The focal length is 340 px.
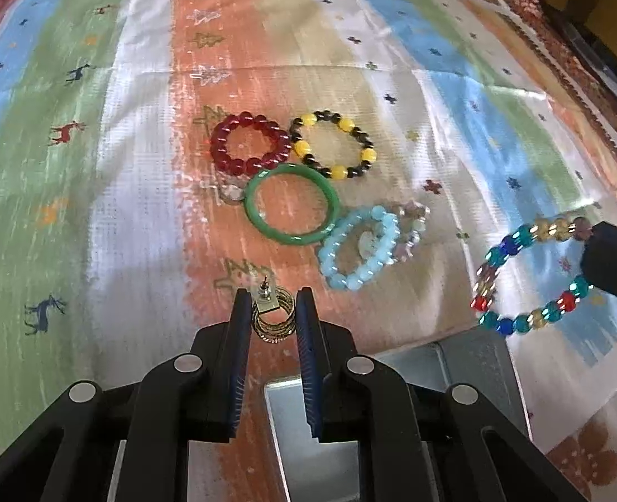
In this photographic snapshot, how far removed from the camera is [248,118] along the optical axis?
285 mm

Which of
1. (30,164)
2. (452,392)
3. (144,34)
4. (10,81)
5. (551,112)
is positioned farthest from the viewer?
(551,112)

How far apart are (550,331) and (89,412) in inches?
13.70

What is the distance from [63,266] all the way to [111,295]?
0.140 feet

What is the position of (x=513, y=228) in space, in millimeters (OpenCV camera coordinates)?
(219, -18, 318)

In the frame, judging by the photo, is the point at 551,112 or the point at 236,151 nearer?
the point at 236,151

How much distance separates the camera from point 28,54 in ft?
0.830

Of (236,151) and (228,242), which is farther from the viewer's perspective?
(236,151)

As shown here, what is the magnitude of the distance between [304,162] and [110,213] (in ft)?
0.533

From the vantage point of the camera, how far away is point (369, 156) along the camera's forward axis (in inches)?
11.85

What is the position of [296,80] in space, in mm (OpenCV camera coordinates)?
(-9, -176, 325)

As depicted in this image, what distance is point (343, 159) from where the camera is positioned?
0.297m

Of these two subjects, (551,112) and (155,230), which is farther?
(551,112)

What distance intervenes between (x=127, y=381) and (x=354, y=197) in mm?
219

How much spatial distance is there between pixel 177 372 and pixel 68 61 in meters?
0.376

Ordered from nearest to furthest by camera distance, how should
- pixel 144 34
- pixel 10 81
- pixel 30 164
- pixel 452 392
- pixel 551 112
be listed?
pixel 452 392
pixel 30 164
pixel 10 81
pixel 144 34
pixel 551 112

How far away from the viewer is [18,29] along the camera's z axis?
265mm

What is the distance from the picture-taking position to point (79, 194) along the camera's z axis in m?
0.215

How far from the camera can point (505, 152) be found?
373 millimetres

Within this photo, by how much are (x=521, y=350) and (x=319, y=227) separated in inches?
8.11

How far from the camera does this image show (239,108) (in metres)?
0.292

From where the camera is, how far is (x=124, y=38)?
29.8 centimetres

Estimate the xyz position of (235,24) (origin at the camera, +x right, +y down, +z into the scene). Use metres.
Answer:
(-0.084, -0.278, 0.349)
